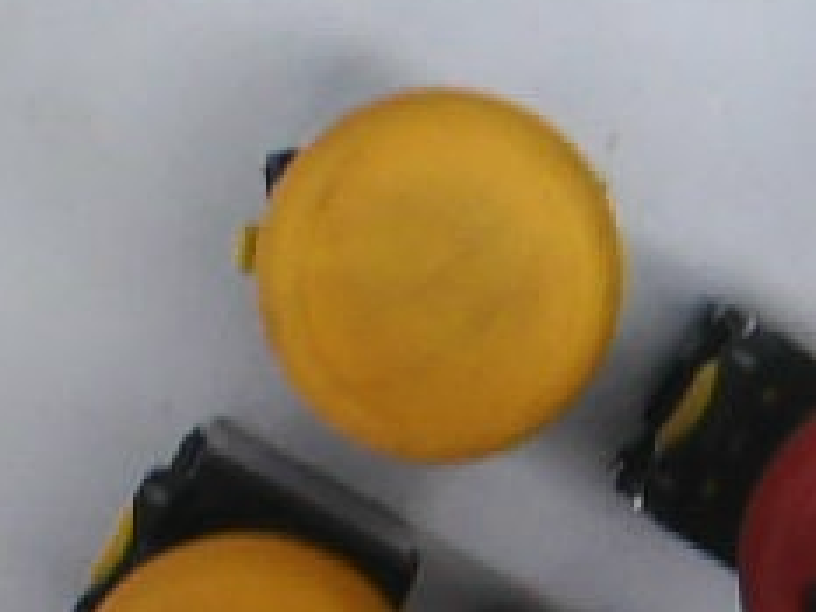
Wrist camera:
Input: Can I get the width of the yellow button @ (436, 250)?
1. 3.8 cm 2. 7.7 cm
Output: 1
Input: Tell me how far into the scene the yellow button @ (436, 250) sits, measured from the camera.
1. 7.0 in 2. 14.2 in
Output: 1
